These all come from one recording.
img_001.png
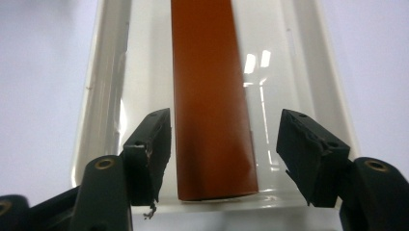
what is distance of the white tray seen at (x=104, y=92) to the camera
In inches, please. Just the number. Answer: 6.9
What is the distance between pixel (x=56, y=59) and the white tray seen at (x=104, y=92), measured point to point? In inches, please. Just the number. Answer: 2.9
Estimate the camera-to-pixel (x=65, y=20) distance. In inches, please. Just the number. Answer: 8.4
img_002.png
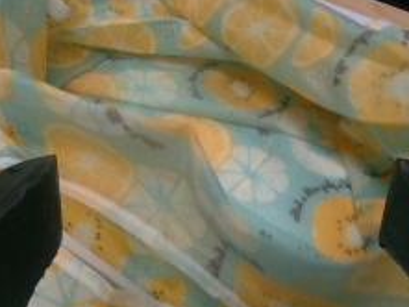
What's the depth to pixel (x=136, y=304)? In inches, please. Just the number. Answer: 6.3
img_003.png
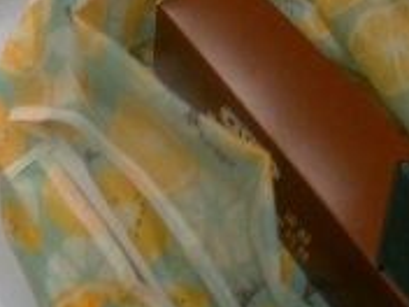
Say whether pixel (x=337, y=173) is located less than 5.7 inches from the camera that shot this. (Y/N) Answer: N
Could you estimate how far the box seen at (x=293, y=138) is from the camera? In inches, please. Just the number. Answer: 8.2
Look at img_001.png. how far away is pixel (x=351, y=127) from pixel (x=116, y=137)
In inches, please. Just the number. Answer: 7.6
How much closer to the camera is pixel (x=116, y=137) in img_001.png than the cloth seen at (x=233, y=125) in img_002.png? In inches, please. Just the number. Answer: 2.9
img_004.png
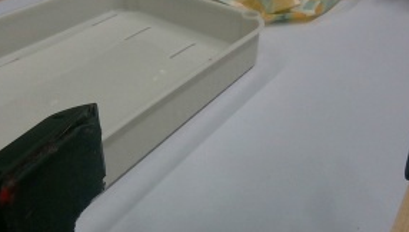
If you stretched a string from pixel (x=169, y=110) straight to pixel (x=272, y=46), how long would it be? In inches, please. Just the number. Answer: 5.8
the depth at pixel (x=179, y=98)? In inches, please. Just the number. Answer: 8.0
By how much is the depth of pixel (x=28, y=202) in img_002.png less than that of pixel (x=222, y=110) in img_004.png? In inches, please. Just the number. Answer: 6.2
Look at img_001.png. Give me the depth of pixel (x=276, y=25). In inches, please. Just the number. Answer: 9.2
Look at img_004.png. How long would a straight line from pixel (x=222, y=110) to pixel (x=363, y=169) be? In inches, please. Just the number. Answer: 4.1
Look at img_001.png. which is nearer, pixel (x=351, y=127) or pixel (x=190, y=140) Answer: pixel (x=190, y=140)
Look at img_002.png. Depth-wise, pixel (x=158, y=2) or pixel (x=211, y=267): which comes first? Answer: pixel (x=211, y=267)
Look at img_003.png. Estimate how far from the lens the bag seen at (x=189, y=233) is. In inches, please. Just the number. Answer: 8.2
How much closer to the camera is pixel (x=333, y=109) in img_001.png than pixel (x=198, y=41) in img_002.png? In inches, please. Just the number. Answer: 3.3
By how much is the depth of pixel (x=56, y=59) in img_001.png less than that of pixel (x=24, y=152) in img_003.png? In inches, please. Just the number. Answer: 1.4
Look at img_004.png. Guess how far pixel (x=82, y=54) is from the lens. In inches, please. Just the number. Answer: 11.9
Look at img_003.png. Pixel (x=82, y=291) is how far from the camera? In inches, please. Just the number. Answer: 8.1
